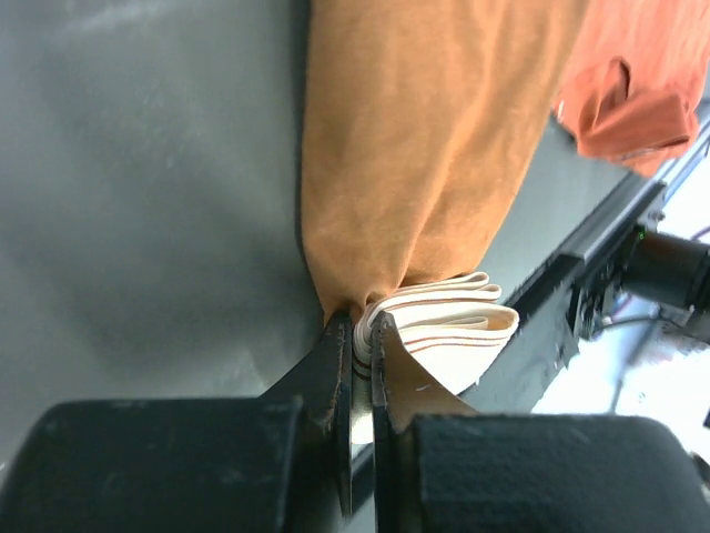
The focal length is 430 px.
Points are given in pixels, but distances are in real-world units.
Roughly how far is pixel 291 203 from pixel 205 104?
0.119ft

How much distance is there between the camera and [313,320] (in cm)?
15.0

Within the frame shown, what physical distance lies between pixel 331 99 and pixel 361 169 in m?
0.020

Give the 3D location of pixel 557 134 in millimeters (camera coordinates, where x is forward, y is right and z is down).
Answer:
(238, 109, -73)

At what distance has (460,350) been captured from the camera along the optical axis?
0.167 meters

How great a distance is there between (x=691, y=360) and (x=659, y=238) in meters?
0.394

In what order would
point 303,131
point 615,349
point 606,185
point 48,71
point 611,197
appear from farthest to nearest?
point 615,349
point 611,197
point 606,185
point 303,131
point 48,71

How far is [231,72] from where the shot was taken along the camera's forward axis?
101mm

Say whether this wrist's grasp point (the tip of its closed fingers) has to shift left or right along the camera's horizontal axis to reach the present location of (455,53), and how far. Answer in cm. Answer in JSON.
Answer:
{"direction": "right", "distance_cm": 2.6}

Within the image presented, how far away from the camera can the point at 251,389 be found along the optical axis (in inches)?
5.50

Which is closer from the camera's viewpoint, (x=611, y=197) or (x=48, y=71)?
(x=48, y=71)

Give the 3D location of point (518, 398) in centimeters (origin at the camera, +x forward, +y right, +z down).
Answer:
(32.9, 12.1, 10.0)

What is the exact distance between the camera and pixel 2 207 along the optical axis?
7.9cm

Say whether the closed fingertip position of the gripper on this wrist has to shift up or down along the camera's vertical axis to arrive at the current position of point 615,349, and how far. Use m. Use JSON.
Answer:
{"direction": "down", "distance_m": 0.091}

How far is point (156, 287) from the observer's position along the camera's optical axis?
106 mm

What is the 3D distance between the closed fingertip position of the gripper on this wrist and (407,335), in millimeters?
17

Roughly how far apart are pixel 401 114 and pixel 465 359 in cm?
9.9

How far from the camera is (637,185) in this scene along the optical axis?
39.2 centimetres

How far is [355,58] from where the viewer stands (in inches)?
4.29

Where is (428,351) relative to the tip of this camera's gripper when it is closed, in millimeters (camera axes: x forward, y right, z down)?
(11, 24, 12)

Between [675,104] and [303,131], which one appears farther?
[675,104]

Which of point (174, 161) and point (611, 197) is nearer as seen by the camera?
point (174, 161)

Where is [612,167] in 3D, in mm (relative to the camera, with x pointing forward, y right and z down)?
(327, 192, -76)

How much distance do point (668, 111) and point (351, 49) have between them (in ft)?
0.791

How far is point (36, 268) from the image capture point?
0.086 metres

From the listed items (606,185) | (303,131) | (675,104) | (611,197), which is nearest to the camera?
(303,131)
